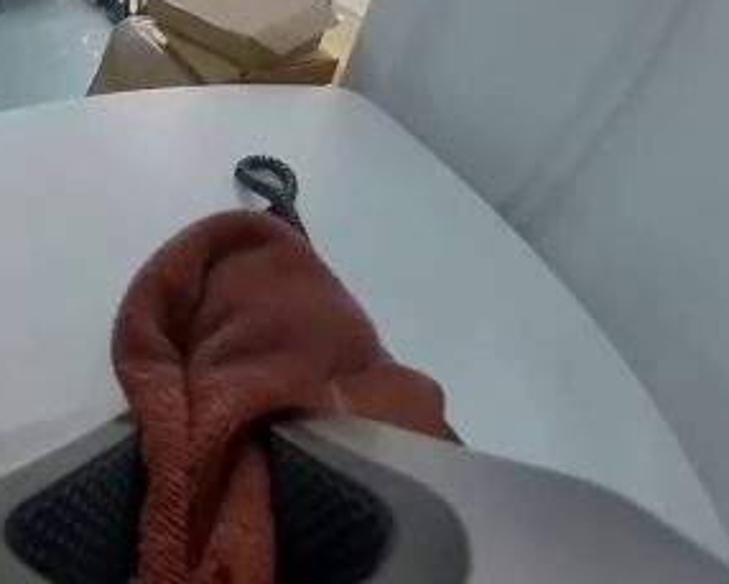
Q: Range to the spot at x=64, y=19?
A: 161.5 centimeters.
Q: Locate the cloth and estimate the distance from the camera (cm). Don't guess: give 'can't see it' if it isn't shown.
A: x=228, y=355, 9.4 centimeters
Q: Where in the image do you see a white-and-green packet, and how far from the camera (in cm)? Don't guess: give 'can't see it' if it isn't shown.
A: can't see it
